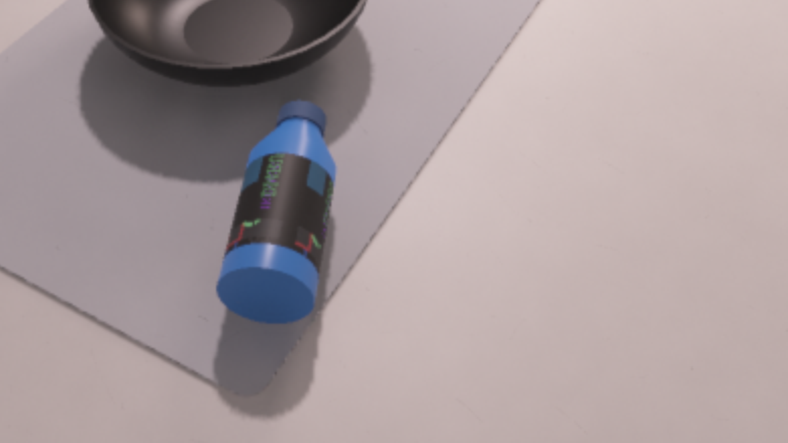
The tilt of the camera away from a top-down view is 38°.
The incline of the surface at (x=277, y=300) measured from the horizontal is 90°.
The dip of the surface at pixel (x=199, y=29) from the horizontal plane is 0°.
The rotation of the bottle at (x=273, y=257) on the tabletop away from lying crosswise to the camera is 85°.
